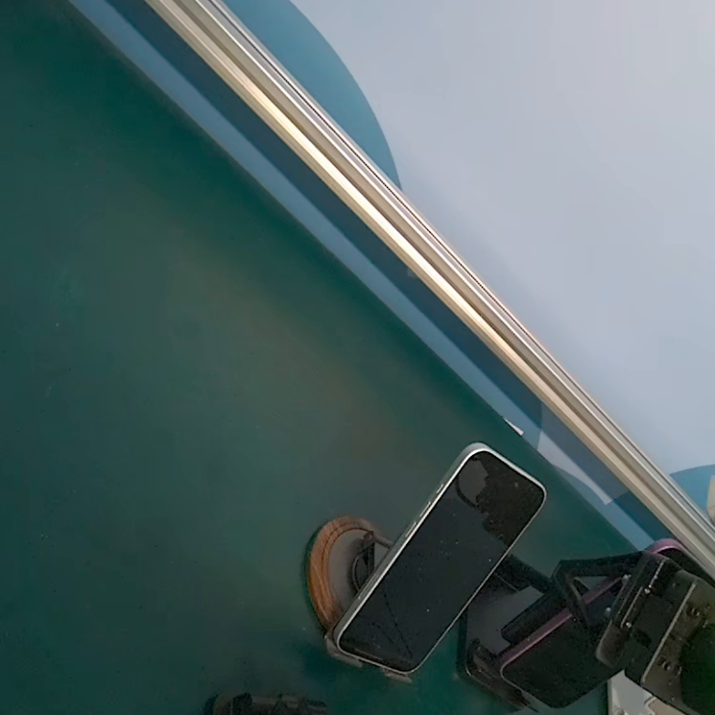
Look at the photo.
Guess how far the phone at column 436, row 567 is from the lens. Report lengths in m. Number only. 0.38
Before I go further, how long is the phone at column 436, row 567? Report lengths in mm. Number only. 142
